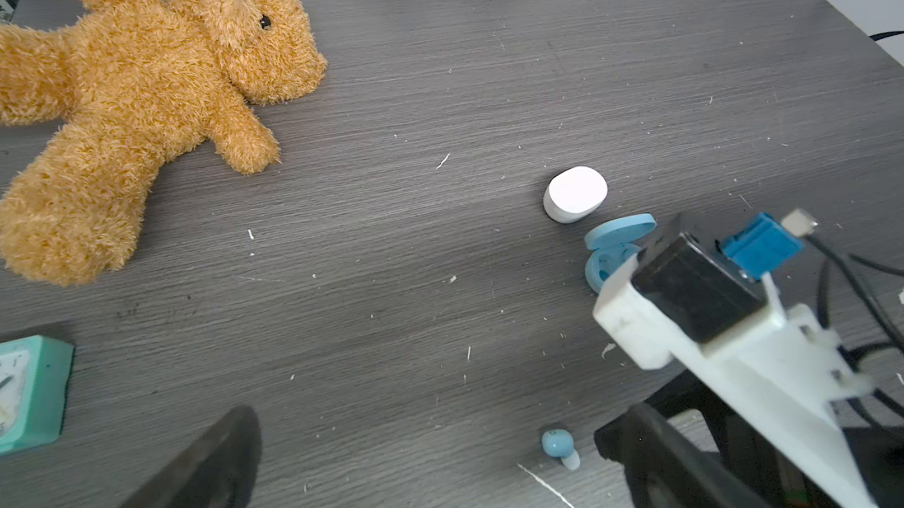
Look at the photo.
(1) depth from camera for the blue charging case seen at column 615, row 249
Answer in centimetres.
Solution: 32.7 cm from the camera.
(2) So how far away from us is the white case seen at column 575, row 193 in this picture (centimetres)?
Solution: Somewhere near 34.1 cm.
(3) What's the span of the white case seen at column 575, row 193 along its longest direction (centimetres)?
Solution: It's 6.3 cm long.
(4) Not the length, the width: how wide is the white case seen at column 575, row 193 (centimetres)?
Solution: My estimate is 4.3 cm.
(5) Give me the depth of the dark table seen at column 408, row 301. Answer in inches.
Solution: Estimated at 12.1 in.
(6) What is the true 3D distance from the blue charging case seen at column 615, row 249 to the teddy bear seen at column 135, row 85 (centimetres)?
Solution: Approximately 41.1 cm.
